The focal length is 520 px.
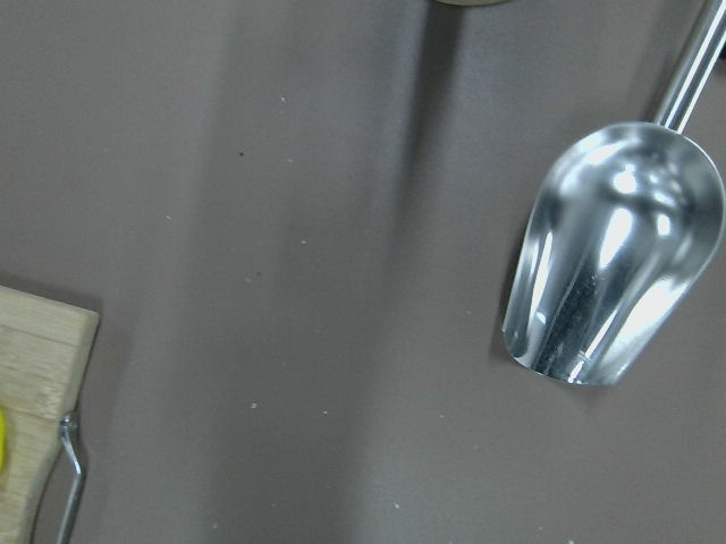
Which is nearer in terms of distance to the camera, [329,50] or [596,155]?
[596,155]

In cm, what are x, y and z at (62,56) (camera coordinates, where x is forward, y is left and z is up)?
(34.1, 19.7, 14.0)

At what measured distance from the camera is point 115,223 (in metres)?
0.331

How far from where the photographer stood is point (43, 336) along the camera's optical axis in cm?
30.8

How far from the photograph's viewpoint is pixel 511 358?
1.045 feet

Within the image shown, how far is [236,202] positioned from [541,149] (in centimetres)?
19.5

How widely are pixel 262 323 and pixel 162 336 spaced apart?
2.45 inches

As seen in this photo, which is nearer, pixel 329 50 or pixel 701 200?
pixel 701 200

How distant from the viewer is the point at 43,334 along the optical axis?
0.308m

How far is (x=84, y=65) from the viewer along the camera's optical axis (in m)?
0.340

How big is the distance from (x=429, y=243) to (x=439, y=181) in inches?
1.55

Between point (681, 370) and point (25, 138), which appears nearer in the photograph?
point (681, 370)

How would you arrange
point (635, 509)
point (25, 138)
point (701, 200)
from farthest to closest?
1. point (25, 138)
2. point (635, 509)
3. point (701, 200)

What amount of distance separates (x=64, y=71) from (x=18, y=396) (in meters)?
0.206

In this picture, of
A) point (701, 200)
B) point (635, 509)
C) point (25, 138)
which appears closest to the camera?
point (701, 200)

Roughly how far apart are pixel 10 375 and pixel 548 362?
0.315 meters

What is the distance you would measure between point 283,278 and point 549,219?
0.529 ft

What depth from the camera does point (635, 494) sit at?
0.310 metres

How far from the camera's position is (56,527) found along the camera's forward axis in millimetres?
314

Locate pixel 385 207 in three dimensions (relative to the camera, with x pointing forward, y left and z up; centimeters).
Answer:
(32.8, -1.3, 3.9)

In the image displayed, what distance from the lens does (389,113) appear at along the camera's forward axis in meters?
0.333

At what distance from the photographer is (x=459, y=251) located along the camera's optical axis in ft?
1.066

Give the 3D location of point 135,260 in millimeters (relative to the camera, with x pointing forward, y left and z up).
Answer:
(329, 143, 6)
